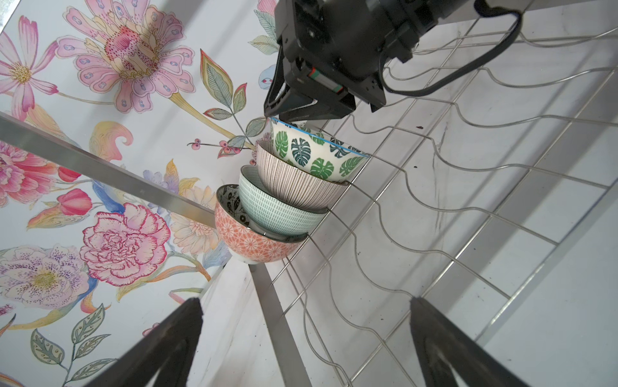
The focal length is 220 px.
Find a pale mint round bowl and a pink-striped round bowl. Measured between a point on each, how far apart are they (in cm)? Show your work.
Pale mint round bowl: at (274, 211), depth ~ 21.2 cm
Pink-striped round bowl: at (294, 181), depth ~ 20.9 cm
Offset in the image plane ~ 3.4 cm
Depth offset = 21.2 - 20.9 = 0.3 cm
Straight-line distance = sqrt(offset in the image plane**2 + depth offset**2) = sqrt(3.4**2 + 0.3**2) = 3.4 cm
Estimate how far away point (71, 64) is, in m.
0.286
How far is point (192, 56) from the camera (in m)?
0.339
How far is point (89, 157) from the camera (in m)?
0.221
